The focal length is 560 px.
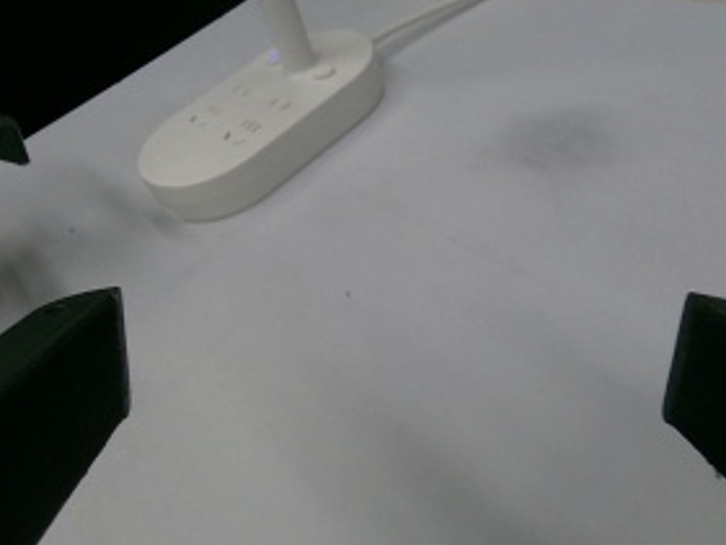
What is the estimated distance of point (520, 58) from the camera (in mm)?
367

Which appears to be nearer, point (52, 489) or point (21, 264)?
point (52, 489)

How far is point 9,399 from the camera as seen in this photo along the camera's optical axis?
0.064m

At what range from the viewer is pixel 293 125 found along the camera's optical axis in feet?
1.086

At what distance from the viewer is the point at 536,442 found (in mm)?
202

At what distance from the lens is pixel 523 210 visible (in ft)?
0.909

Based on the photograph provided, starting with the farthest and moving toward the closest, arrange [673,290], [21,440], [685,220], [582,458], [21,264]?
[21,264], [685,220], [673,290], [582,458], [21,440]

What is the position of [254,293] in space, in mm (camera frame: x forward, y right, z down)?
(289, -56, 11)

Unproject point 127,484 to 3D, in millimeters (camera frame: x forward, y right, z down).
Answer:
(234, -99, 90)

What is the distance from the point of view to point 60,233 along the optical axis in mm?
377

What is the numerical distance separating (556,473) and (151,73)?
0.496m

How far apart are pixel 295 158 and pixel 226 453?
0.600 ft

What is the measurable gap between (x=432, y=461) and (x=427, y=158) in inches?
7.01

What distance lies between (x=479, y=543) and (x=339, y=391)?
0.080 m

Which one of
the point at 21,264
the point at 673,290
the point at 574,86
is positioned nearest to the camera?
the point at 673,290

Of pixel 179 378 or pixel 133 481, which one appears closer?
pixel 133 481

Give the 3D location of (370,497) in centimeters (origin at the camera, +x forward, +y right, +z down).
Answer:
(20.4, 0.3, 8.1)

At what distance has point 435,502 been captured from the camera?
19.7cm

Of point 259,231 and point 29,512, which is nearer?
point 29,512

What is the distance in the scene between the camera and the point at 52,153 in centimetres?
46.3

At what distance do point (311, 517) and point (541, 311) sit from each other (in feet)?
0.402

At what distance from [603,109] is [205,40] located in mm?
392

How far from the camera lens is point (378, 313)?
0.259 m
